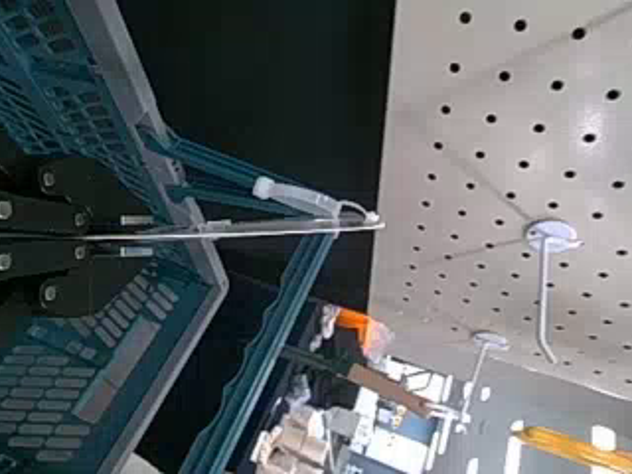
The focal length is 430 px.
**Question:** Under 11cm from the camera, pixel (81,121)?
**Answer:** No.

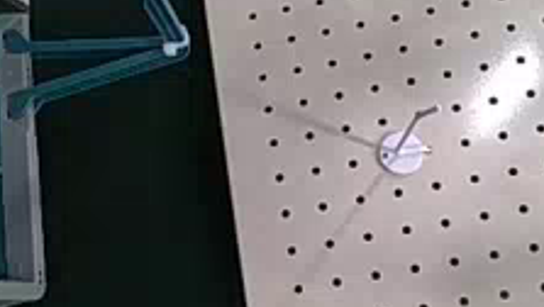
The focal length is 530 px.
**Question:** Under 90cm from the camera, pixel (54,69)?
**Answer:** Yes.

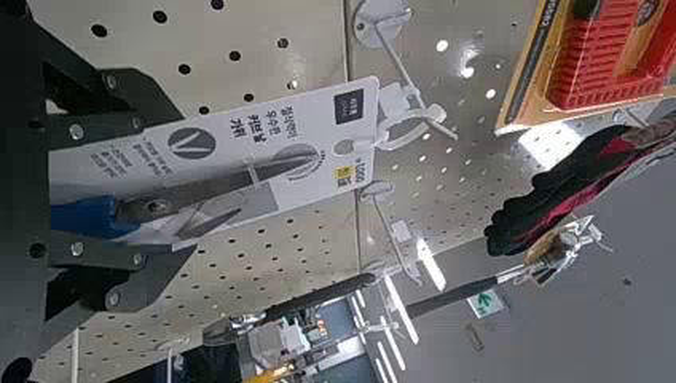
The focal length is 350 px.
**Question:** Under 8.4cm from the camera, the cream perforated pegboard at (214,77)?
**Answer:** No.

